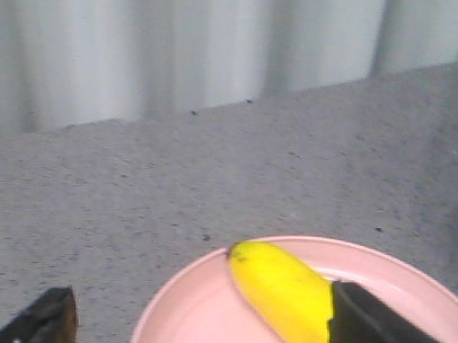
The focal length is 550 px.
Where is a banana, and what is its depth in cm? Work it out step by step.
Position in the image: (282, 288)
Endpoints: (274, 331), (329, 282)
Apparent span = √((329 − 274)² + (331 − 282)²) = 74 px
Real span ≈ 4.3 cm
Depth = focal length × real span / apparent span = 550 × 4.3 / 74 = 32.0 cm
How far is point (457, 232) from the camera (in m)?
0.429
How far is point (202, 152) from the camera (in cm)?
52.2
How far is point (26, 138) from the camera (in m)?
0.541
